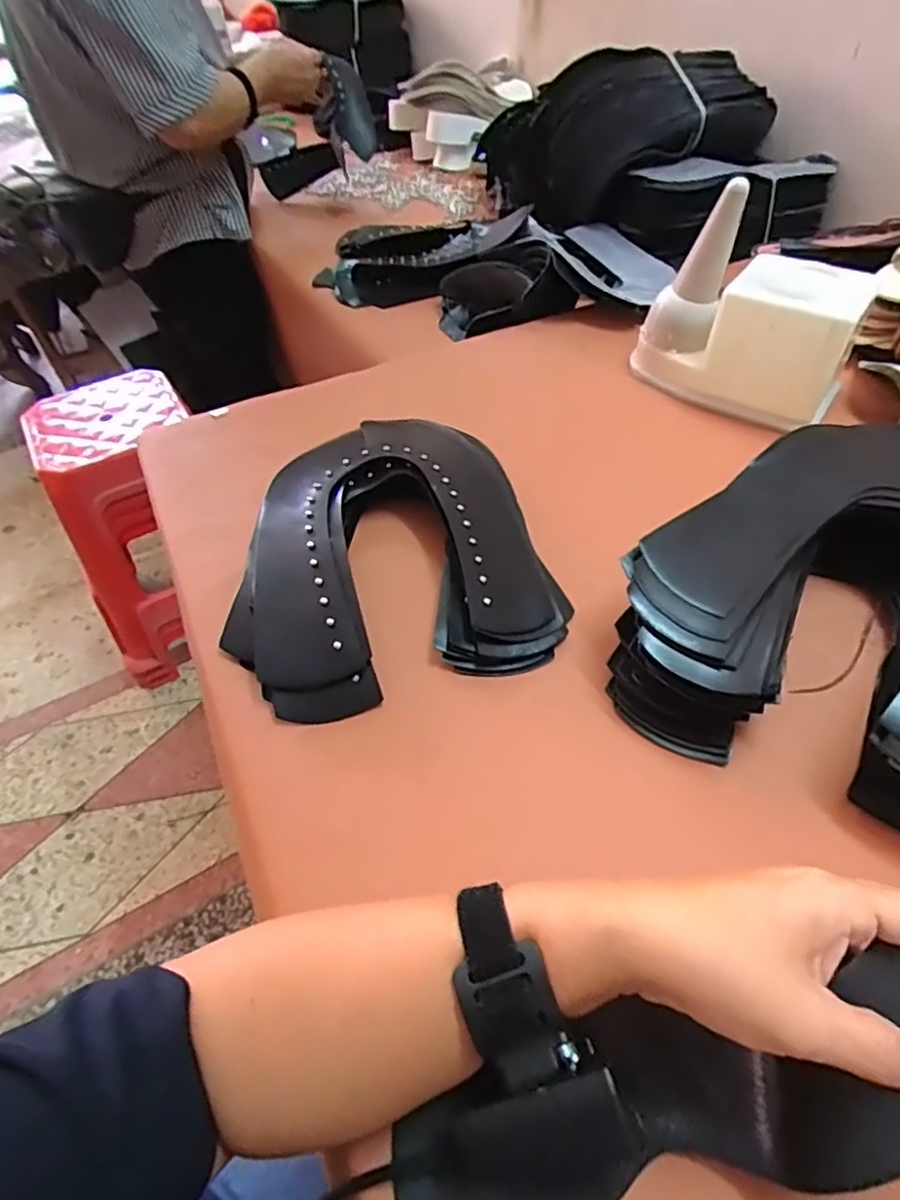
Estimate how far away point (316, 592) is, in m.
0.47
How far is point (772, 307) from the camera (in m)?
0.53
